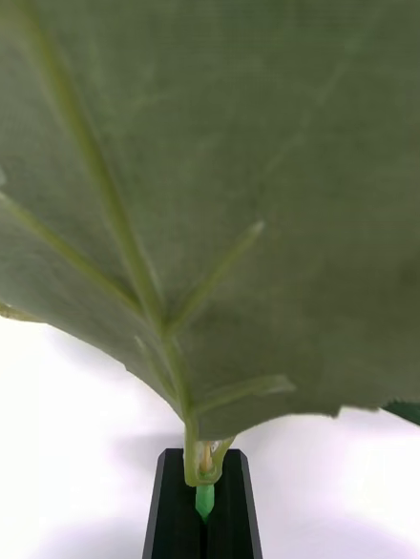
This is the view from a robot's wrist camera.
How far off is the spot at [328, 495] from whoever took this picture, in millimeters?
About 118 mm.
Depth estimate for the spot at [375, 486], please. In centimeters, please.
Around 11.9 cm.
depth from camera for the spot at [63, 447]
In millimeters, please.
About 116 mm from the camera.
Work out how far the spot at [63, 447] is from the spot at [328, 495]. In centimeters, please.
My estimate is 8.4 cm.
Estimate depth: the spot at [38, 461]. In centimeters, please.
Looks like 11.6 cm.
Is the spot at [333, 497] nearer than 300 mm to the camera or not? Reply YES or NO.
YES
